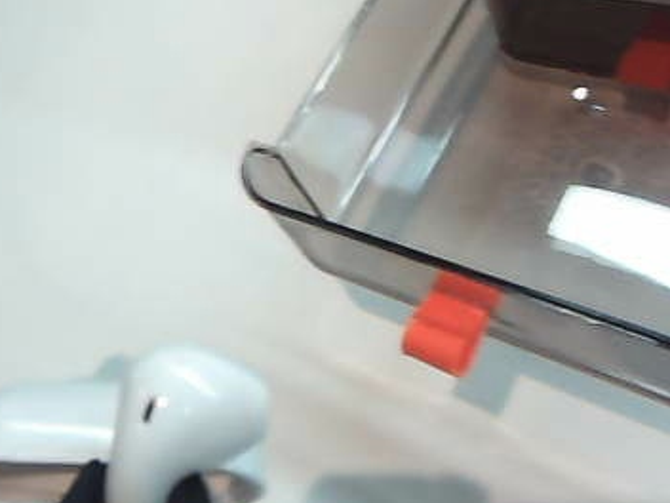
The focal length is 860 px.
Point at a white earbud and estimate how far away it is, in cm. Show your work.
Location: (191, 406)
Edge pixels: (105, 493), (234, 364)
Apparent span = sqrt((234 - 105)**2 + (493 - 364)**2) = 182 px
Real span ~ 1.9 cm
Depth = focal length * real span / apparent span = 860 * 1.9 / 182 = 9.0 cm
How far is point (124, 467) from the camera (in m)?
0.090
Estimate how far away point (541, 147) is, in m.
0.312
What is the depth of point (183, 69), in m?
0.424
